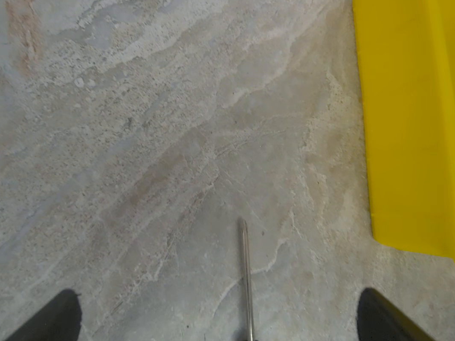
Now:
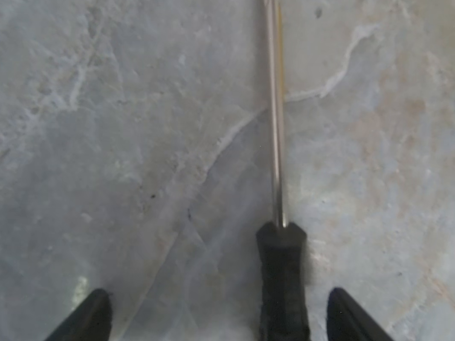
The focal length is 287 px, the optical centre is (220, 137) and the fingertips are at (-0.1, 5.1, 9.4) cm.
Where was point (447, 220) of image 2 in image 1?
[333, 337]
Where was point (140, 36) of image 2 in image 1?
[189, 245]
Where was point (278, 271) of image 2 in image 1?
out of view
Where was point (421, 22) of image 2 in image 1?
[305, 236]
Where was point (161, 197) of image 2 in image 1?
[191, 327]
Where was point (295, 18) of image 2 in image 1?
[253, 236]
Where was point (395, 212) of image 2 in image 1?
[306, 333]
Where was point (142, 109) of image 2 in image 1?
[186, 279]
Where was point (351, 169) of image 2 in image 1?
[282, 309]
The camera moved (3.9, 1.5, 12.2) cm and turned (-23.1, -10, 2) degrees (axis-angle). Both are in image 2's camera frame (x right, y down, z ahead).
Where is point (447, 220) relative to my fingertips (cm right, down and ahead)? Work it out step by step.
In image 1: (333, 337)
Lens distortion: small
Corrected for the turn = (333, 337) rotated by (23.1, 10, -2) degrees = (375, 201)
Parallax in x = 375 − 447 = -72 px
Pixels from centre = 375 − 220 = 155 px
Depth = (focal length × move right − pixels from centre × move ahead) / parallax = (287 × 3.9 − 155 × 12.2) / (-72) = (1119.3 − 1891) / (-72) = -771.7 / (-72) = 10.7 cm
Right of the camera ≈ 8.5 cm
Down from the camera ≈ 2.9 cm
Offset = (right, down, depth) − fingertips = (8.5, 2.9, 10.7) − (-0.1, 5.1, 9.4) = (8.6, -2.2, 1.3) cm
Between the fingers? no
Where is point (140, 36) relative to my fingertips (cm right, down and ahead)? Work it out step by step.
In image 1: (189, 245)
Lens distortion: small
Corrected for the turn = (189, 245) rotated by (23.1, 10, -2) degrees = (242, 124)
Parallax in x = 242 − 140 = 102 px
Pixels from centre = 242 − 220 = 22 px
Depth = (focal length × move right − pixels from centre × move ahead) / parallax = (287 × 3.9 − 22 × 12.2) / 102 = (1119.3 − 268.4) / 102 = 850.9 / 102 = 8.3 cm
Right of the camera = (x − centre x) × depth / focal length = (140 − 220) × 8.3 / 287 = -2.3 cm
Down from the camera = (y − centre y) × depth / focal length = (36 − 137) × 8.3 / 287 = -2.9 cm
Offset = (right, down, depth) − fingertips = (-2.3, -2.9, 8.3) − (-0.1, 5.1, 9.4) = (-2.2, -8.0, -1.1) cm
Between the fingers? no
